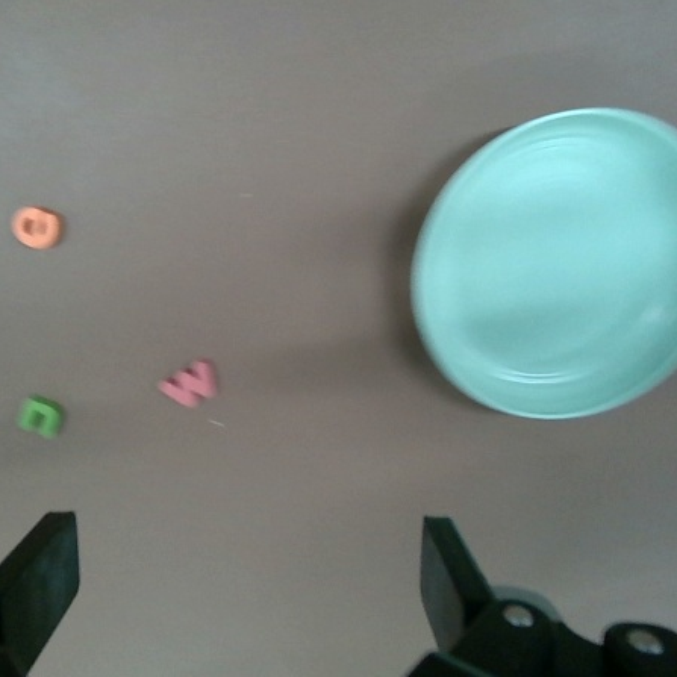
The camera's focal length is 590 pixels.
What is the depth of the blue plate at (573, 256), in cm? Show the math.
Actual size ~ 19.7 cm
Opposite edges: (573, 111), (573, 415)
Size in the image = 415 - 111 = 304 px
Depth = focal length * actual size / size in the image = 590 * 19.7 / 304 = 38.2 cm
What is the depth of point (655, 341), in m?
0.391
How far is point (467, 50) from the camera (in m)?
0.351
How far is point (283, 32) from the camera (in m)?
0.345
